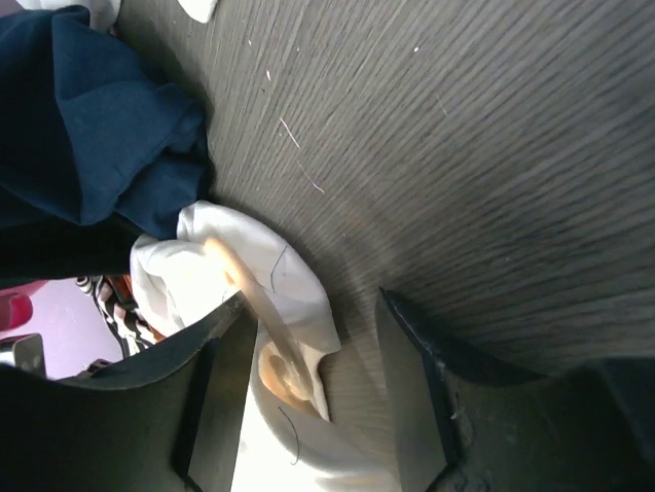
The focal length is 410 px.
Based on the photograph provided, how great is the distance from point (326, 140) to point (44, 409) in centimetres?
12.5

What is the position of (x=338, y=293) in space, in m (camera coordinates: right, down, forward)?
(0.005, 0.021, 0.179)

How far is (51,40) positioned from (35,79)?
0.90 inches

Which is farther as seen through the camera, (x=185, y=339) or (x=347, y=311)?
(x=347, y=311)

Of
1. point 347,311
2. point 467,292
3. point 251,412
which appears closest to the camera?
point 467,292

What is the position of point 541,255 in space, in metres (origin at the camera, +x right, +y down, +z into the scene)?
(0.050, 0.002, 0.094)

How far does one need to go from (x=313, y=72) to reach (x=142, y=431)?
0.403 feet

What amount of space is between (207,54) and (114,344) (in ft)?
2.449

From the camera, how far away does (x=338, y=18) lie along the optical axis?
0.122 meters

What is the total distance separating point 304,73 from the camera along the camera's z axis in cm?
14.5

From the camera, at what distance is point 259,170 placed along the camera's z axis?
0.671ft

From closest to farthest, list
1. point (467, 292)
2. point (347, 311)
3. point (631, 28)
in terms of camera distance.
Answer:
1. point (631, 28)
2. point (467, 292)
3. point (347, 311)

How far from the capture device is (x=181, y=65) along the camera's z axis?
0.244 m

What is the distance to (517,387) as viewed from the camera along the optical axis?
1.65 inches

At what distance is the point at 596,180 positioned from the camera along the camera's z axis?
7.9cm

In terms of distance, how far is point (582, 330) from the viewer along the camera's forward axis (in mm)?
92

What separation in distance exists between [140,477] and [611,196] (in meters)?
0.096

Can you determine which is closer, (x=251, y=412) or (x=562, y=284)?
(x=562, y=284)

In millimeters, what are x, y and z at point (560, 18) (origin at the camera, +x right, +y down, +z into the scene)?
(43, -42, 75)

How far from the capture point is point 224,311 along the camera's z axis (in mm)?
116

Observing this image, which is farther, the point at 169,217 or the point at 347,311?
the point at 169,217

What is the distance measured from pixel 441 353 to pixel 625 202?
0.149ft

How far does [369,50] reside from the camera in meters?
0.116
